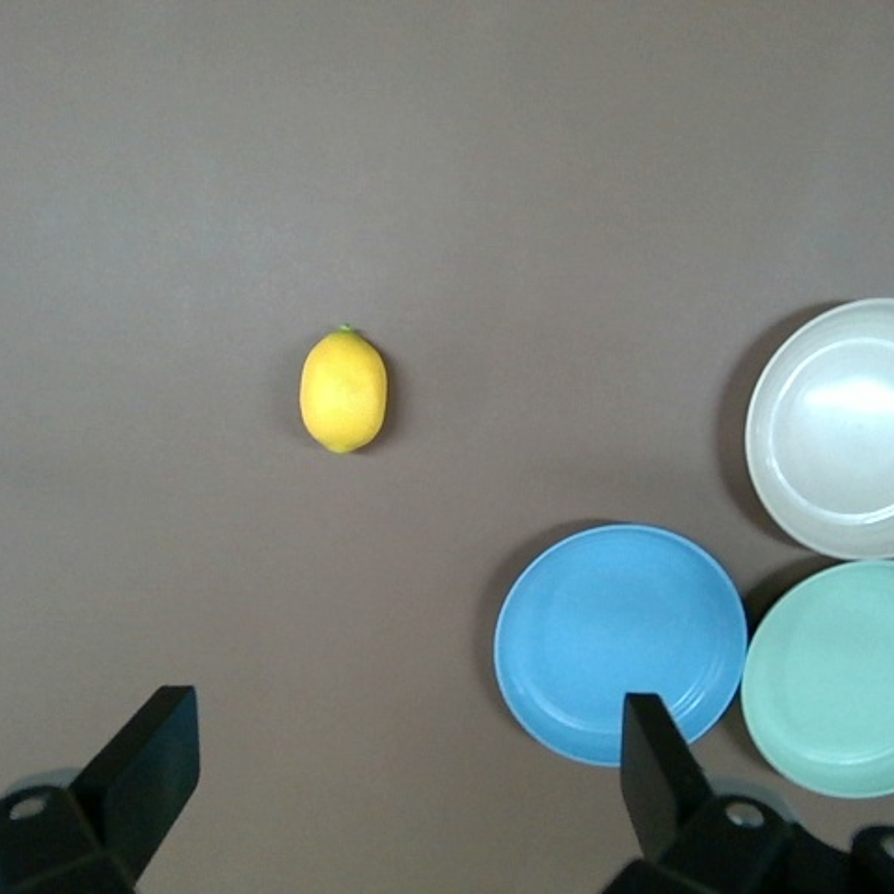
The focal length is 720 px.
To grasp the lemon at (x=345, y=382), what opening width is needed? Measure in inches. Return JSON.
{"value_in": 2.4}
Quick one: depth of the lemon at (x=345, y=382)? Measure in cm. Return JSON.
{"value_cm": 50.5}
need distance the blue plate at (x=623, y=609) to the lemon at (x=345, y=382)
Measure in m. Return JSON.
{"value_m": 0.284}
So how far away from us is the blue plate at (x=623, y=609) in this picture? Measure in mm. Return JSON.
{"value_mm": 578}
